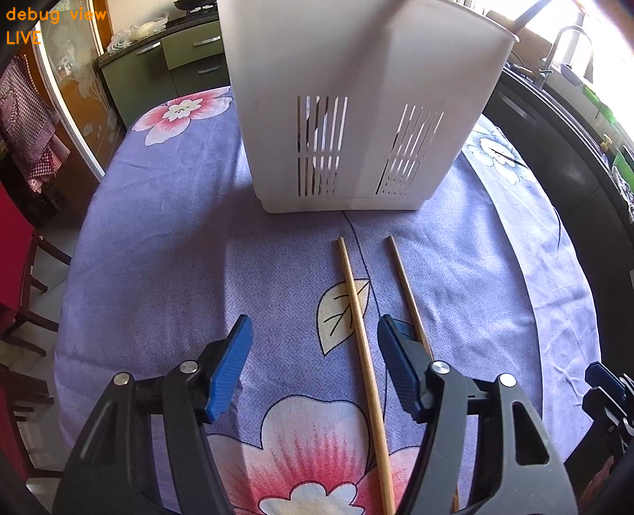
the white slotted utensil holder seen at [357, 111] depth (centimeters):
10
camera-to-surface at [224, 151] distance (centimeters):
21
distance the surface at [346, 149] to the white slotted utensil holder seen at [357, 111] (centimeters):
3
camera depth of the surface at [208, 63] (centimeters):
99
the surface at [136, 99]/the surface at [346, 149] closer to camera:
surface at [346, 149]
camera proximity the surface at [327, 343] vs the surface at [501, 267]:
surface at [327, 343]
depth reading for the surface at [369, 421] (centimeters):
12
